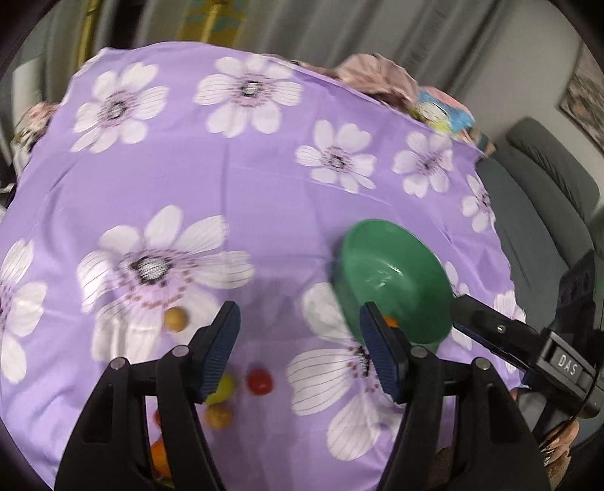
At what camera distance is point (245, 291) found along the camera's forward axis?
25.7cm

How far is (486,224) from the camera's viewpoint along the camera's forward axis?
595mm

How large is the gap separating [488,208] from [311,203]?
2.172 feet

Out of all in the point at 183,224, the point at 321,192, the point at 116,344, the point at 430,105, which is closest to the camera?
the point at 116,344

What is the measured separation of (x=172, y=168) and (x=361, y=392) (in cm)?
44.7

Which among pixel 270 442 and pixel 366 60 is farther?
pixel 366 60

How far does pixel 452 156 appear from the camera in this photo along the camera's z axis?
0.603 metres

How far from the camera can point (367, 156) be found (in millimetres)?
618

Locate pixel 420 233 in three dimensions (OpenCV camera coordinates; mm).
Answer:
(307, -34, 549)

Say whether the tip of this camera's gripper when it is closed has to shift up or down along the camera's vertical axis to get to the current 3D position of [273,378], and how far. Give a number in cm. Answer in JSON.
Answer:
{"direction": "down", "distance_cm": 10.6}

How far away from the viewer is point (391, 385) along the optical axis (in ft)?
0.218

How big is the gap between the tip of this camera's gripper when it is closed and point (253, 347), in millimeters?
139

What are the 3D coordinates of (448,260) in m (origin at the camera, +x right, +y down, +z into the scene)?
(0.396, 0.035, 0.542)

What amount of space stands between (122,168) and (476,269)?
3.044 feet

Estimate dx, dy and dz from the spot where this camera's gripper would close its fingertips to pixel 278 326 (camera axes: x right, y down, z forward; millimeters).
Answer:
(-29, 57, 125)

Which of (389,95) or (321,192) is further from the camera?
(389,95)

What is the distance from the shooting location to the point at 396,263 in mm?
380

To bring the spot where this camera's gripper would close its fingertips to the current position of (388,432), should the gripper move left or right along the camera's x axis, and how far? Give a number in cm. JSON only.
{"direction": "right", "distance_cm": 9.0}

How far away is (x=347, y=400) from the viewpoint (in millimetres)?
208

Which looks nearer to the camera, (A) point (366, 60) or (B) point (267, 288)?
(B) point (267, 288)

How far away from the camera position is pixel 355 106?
51.4 centimetres

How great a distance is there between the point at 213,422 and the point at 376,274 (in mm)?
317

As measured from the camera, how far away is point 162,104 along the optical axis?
36.8 cm

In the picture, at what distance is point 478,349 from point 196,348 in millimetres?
545

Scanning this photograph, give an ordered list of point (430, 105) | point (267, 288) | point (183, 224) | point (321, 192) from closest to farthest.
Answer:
point (267, 288)
point (183, 224)
point (321, 192)
point (430, 105)

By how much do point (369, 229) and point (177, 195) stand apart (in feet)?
1.005

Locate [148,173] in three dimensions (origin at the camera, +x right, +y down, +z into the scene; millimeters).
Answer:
(-272, -129, 328)
